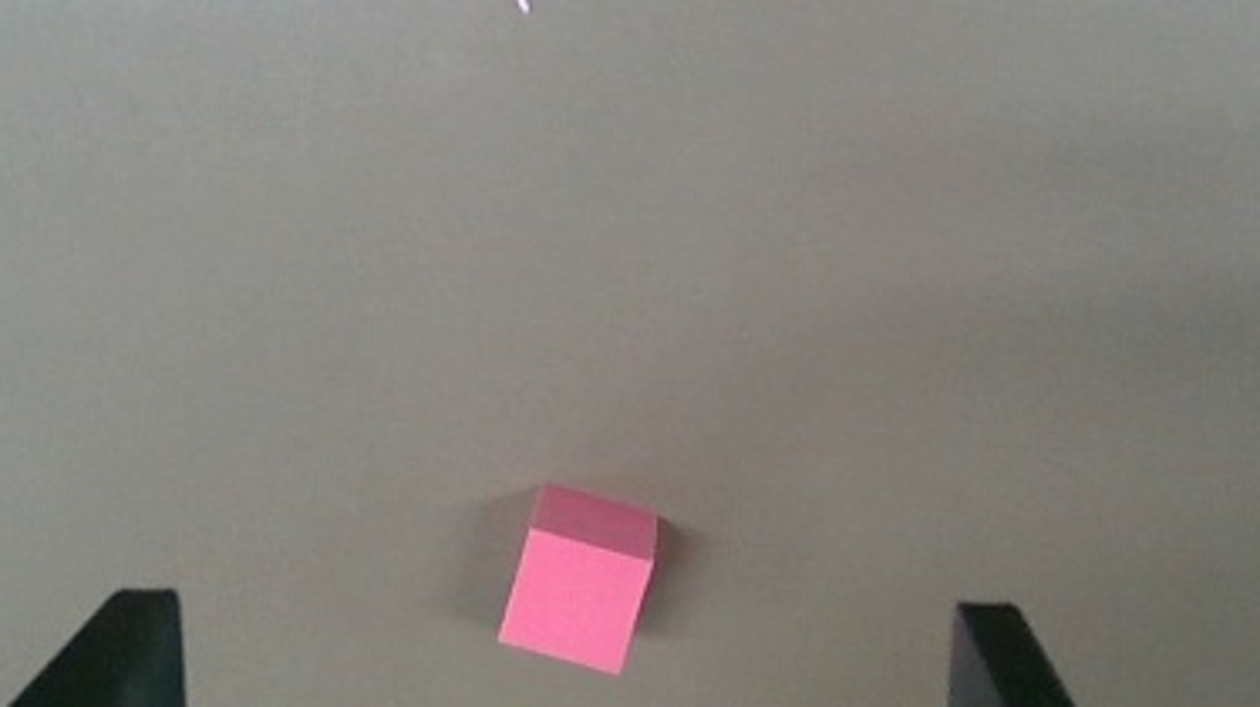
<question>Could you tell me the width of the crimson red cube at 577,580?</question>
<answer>approximately 2.5 inches</answer>
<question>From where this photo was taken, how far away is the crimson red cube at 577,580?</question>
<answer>approximately 24.3 inches</answer>
